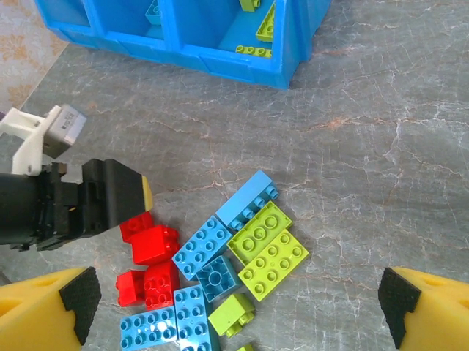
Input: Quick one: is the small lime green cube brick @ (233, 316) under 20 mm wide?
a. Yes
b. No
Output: b. No
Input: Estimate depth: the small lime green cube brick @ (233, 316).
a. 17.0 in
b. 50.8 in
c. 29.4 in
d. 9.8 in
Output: d. 9.8 in
